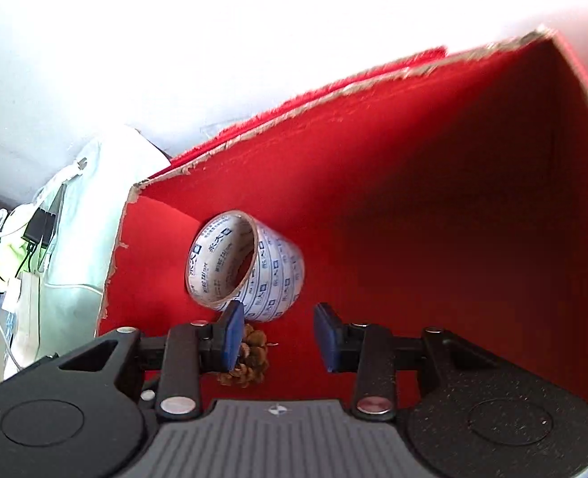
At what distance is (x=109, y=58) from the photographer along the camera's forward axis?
11.99 inches

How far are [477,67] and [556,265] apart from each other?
14.8 cm

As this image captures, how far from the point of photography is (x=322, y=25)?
23.7 cm

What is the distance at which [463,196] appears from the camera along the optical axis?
0.779 feet

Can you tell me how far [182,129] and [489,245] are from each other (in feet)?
1.299

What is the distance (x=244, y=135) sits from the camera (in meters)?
0.212

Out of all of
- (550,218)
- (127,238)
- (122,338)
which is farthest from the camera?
(127,238)

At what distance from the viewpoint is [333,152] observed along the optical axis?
0.216 meters

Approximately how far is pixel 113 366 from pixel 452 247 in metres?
0.237

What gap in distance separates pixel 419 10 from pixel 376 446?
0.272 m

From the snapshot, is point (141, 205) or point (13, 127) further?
point (13, 127)

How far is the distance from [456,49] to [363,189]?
149mm

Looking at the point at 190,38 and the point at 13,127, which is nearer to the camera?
the point at 190,38

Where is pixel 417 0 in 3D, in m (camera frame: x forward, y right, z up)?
(0.191, 0.095, 0.178)

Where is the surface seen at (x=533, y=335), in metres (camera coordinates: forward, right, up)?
(0.176, 0.163, -0.066)

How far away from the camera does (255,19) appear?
0.243 metres

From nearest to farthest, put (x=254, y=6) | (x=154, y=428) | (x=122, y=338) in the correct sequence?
1. (x=154, y=428)
2. (x=122, y=338)
3. (x=254, y=6)

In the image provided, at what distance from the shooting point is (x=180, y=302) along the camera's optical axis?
326 mm

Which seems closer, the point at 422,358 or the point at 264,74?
the point at 422,358

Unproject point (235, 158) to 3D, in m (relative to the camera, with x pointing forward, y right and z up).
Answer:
(0.234, -0.042, 0.059)

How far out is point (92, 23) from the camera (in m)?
0.252

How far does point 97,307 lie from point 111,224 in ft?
0.379

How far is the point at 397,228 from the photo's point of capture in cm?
26.8
